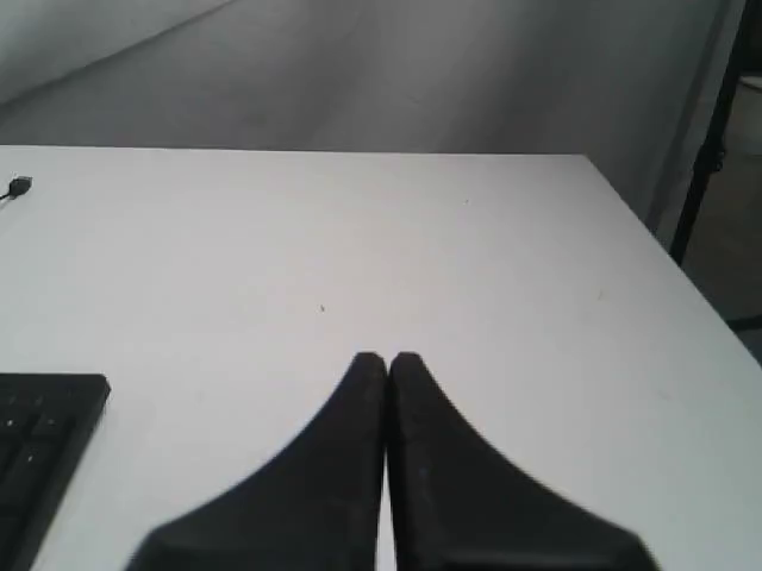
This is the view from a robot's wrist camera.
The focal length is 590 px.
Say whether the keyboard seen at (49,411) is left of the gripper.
Yes
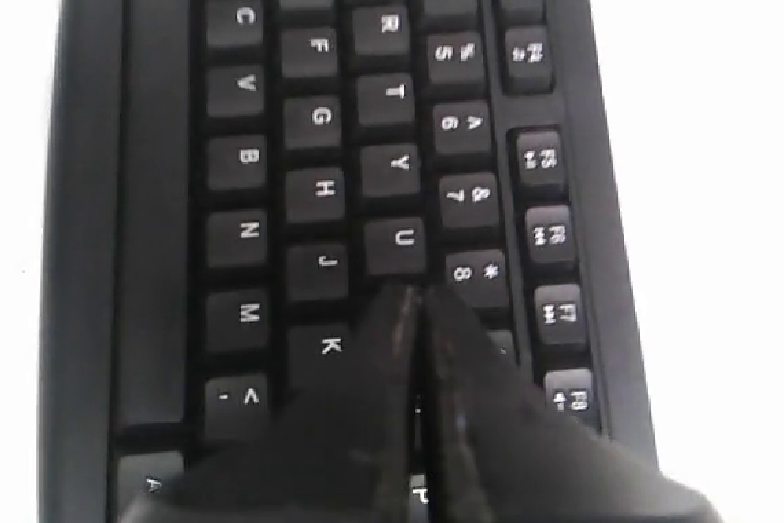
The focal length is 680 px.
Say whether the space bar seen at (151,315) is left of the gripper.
Yes
